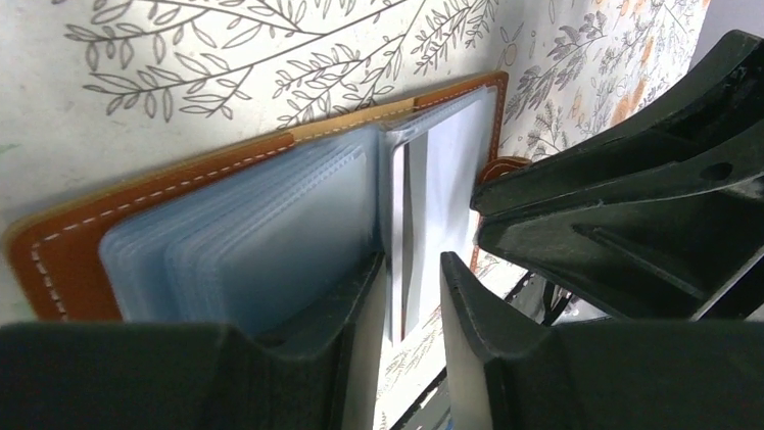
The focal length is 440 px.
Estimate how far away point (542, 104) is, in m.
0.224
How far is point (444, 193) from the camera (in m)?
0.160
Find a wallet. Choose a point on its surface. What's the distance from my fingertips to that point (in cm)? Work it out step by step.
Where the fingertips would meet: pixel (413, 255), depth ≈ 14.9 cm
Wallet: pixel (221, 240), depth ≈ 8.7 cm
Forward = object depth - fingertip depth = 8.7 - 14.9 = -6.2 cm
Right of the fingertips ≈ -3.7 cm
Down from the fingertips ≈ -1.1 cm
Total distance = √(forward² + right² + down²) = √((-6.2)² + (-3.7)² + (-1.1)²) = 7.3 cm
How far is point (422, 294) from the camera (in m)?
0.174
